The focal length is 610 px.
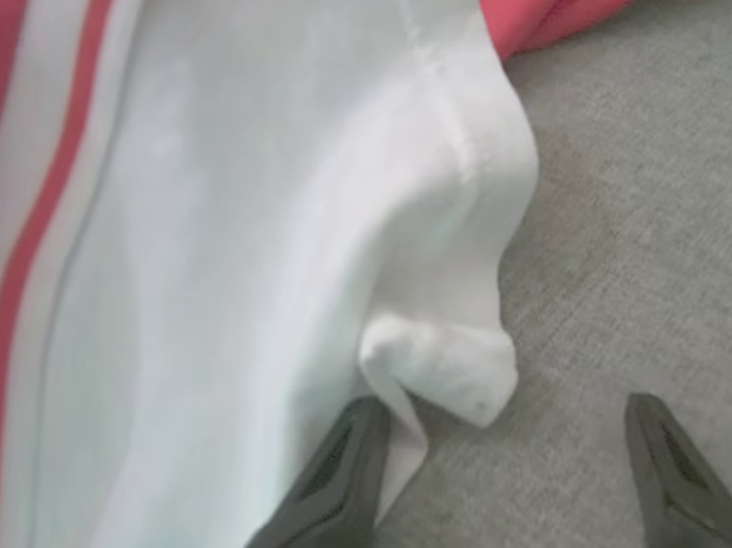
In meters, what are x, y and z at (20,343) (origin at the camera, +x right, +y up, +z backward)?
(-0.053, -0.011, -0.107)

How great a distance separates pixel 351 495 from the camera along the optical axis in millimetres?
80

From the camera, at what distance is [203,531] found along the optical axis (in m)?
0.091

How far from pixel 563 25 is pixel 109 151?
12.3 centimetres

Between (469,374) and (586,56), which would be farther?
(586,56)

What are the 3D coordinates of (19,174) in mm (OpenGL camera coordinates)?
(-56, 15, -116)

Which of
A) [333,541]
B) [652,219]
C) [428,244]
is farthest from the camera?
[652,219]

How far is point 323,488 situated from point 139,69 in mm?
81

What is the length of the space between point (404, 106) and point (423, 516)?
0.071 m

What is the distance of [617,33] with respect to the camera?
18.4cm

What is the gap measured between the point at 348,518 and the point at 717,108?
14.1cm

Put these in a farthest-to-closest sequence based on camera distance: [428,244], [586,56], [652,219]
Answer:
[586,56] → [652,219] → [428,244]

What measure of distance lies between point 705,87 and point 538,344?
0.335ft

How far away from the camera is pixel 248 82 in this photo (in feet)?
0.400

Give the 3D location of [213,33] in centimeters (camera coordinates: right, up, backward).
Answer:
(-2.6, 4.2, -12.2)

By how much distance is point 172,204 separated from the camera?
116 mm

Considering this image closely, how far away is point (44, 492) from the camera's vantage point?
9.7 centimetres

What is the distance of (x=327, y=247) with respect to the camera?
0.344ft

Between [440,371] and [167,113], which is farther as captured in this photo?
[167,113]

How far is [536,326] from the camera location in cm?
10.9

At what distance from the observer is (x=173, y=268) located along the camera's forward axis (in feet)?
0.370

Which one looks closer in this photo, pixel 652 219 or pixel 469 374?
pixel 469 374

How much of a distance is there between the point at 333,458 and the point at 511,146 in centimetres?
6.1
